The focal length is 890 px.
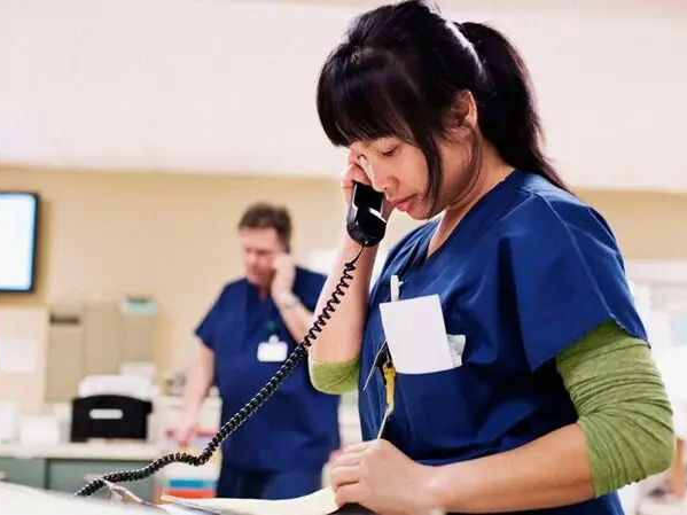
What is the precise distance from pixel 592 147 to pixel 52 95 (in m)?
2.78

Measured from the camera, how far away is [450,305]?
0.76 meters

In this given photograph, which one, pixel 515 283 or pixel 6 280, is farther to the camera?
pixel 6 280

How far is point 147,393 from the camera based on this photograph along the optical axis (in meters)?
4.11

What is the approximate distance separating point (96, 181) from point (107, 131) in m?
0.90

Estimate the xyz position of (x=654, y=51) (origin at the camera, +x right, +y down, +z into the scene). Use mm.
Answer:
(1166, -774, 3336)

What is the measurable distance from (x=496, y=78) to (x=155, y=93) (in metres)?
3.31

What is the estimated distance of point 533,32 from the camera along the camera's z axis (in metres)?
3.16

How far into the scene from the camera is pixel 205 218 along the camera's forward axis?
5.52 metres

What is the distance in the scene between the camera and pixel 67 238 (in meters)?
5.46

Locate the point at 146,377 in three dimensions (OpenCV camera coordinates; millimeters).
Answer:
(-1139, 695, 5125)

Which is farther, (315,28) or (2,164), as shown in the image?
(2,164)

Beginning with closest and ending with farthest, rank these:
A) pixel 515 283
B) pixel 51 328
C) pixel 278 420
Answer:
pixel 515 283 → pixel 278 420 → pixel 51 328

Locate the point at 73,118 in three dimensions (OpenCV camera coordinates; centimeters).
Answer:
(-134, -69, 441)

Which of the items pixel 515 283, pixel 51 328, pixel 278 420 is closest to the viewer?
pixel 515 283

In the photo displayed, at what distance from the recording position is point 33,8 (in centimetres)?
308

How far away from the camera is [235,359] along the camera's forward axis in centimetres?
285

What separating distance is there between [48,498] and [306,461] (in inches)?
91.4

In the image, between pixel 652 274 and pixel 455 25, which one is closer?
pixel 455 25

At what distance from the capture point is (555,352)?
26.7 inches

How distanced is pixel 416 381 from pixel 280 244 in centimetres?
220

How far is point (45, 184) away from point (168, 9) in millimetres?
2743

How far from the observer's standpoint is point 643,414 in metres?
0.66
